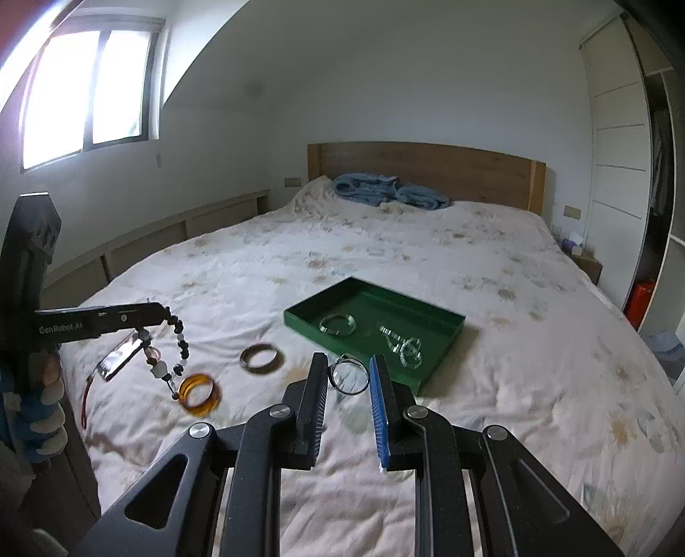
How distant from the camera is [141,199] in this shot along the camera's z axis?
1.115 metres

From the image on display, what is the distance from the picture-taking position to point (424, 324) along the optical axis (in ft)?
1.758

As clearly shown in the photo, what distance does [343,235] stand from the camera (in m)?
1.129

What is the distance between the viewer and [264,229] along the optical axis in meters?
1.250

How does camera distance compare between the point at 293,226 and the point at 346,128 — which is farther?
the point at 346,128

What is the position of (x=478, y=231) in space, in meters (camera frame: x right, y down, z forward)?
(0.675, -0.316, 1.234)

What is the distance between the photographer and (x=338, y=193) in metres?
1.655

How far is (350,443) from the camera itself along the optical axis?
0.973ft

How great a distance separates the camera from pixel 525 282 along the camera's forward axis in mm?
705

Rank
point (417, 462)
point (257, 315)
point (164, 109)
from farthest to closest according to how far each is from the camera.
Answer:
point (164, 109) > point (257, 315) > point (417, 462)

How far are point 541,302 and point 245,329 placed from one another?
749 millimetres

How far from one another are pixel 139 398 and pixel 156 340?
17.1cm

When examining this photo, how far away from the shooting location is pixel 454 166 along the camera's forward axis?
162.2cm

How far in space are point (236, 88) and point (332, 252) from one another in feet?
5.871

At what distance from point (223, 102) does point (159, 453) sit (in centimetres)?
214.7

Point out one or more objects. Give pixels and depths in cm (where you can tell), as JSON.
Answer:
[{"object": "bed", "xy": [534, 385], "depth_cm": 34.6}, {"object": "green tray", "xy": [445, 342]}, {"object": "beaded bracelet", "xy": [171, 355]}, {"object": "chain", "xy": [402, 342]}, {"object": "thin silver ring-shaped bangle", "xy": [350, 377]}]

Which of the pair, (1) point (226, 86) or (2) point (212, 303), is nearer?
(2) point (212, 303)

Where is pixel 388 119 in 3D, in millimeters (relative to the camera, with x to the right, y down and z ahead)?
(307, -1318, 1690)
